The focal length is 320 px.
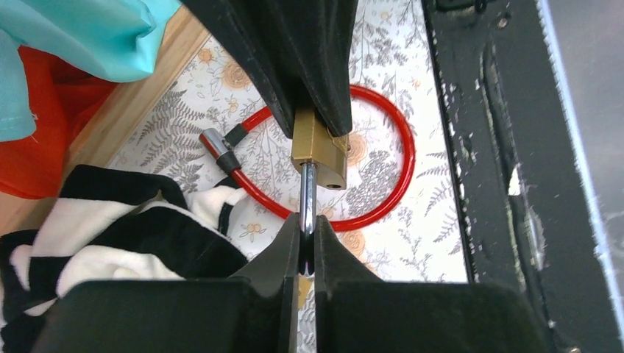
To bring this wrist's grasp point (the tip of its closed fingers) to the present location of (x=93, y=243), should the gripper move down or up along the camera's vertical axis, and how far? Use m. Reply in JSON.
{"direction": "down", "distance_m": 0.041}

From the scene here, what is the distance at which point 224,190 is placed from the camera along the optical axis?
342mm

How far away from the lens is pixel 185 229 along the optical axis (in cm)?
31.8

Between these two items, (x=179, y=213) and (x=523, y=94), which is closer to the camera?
(x=179, y=213)

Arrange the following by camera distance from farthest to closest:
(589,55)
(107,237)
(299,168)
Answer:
(589,55) → (107,237) → (299,168)

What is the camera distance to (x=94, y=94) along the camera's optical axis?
39.4 centimetres

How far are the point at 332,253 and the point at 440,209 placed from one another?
280mm

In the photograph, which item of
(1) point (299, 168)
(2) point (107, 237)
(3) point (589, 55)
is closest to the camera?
(1) point (299, 168)

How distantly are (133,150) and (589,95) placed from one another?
53.6 cm

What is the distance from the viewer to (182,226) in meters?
0.317

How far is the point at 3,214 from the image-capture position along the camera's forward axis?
36.1 centimetres

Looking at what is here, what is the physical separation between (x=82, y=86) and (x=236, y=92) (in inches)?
7.53

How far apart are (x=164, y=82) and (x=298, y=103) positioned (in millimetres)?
345

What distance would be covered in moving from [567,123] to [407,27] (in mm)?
206

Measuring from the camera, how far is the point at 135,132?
41.1cm

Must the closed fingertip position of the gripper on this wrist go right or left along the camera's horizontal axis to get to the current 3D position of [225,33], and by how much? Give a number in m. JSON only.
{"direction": "left", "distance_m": 0.024}

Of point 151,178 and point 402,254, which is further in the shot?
point 402,254

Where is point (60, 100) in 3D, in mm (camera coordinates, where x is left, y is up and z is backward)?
(306, 96, -378)

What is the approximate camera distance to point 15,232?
1.110 ft

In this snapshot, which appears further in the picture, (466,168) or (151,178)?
(466,168)

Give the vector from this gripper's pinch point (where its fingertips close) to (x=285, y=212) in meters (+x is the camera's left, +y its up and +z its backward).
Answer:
(0.029, -0.017, -0.206)

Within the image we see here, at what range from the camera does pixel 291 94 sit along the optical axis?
4.84 inches

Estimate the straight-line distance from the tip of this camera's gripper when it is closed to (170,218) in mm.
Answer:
219

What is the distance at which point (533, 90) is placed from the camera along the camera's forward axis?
1.127 feet

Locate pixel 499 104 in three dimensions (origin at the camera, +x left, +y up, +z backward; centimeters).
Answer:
(-20.7, 8.5, -35.0)

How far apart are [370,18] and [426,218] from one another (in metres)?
0.251

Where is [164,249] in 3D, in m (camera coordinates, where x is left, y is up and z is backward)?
(0.146, -0.069, -0.309)
